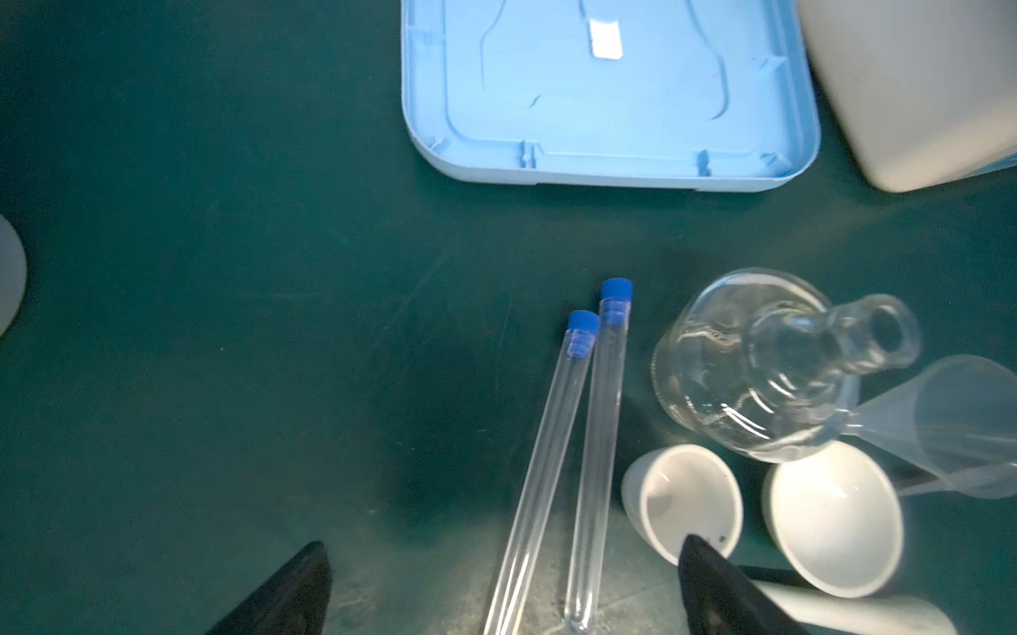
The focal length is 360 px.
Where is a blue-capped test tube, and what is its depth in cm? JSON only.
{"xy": [616, 292], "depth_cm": 18.2}
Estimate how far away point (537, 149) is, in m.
0.197
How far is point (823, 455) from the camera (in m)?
0.172
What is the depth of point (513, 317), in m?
0.185
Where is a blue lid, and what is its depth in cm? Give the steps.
Pixel: (651, 93)
Opposite edges: (402, 95), (813, 95)
Apparent size = 813 − 402 = 411 px
True size ≈ 23.9 cm
Depth = focal length × true size / apparent size = 360 × 23.9 / 411 = 20.9 cm
